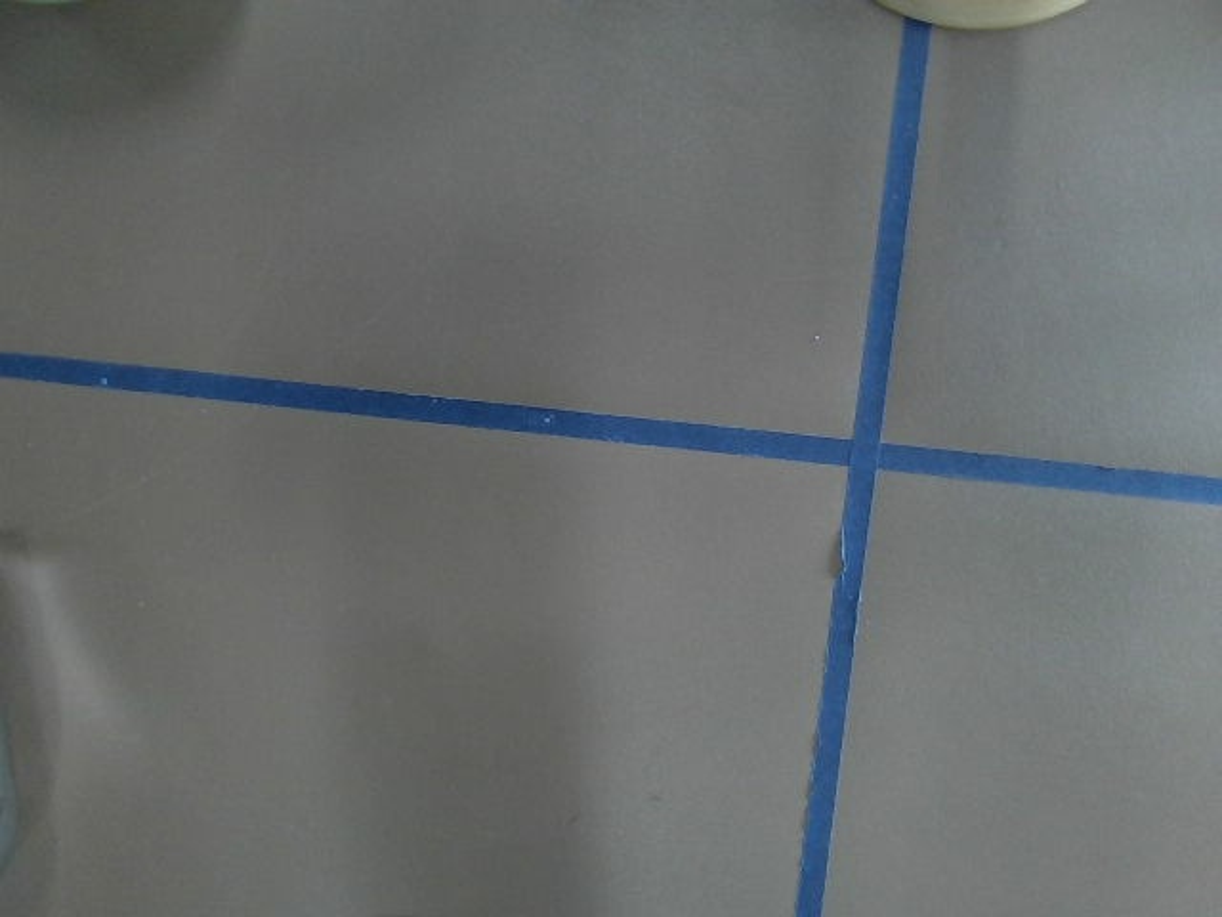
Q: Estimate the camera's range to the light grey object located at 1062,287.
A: 32.3 centimeters
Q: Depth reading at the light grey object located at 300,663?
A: 33.9 centimeters
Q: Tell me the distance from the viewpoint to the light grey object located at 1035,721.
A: 33.1 centimeters
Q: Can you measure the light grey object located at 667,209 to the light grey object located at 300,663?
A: 22.1 centimeters
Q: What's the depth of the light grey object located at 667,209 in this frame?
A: 32.6 centimeters
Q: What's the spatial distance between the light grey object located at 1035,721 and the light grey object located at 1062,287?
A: 16.1 centimeters
